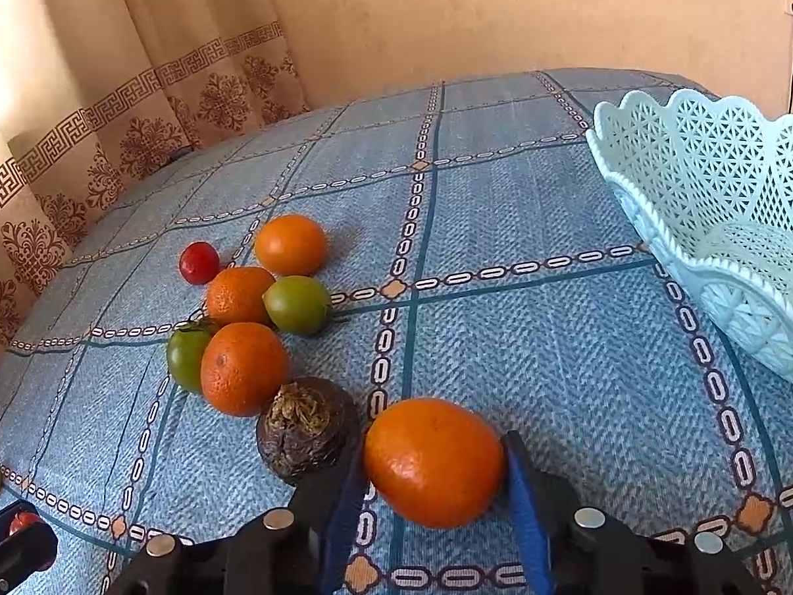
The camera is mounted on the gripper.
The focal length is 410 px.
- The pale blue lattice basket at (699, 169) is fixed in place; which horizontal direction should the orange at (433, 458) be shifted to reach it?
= right
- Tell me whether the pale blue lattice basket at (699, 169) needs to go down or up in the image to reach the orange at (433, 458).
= down
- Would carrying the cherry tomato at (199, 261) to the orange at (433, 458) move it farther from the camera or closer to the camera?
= closer
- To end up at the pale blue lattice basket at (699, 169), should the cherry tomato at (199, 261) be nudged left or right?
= right
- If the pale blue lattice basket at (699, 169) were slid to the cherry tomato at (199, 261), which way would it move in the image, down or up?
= down
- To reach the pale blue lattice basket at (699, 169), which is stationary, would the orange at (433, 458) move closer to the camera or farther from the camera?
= farther
